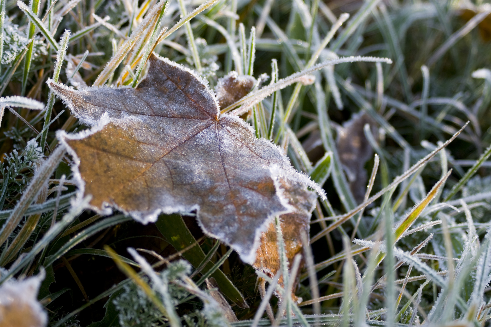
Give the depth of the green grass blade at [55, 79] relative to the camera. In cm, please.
About 16.5 cm
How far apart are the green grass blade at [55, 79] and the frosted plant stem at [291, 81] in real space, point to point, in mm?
About 82 mm
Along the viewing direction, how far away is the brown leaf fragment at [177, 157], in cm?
About 15.2 cm
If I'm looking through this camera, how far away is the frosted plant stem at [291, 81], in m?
About 0.178 m
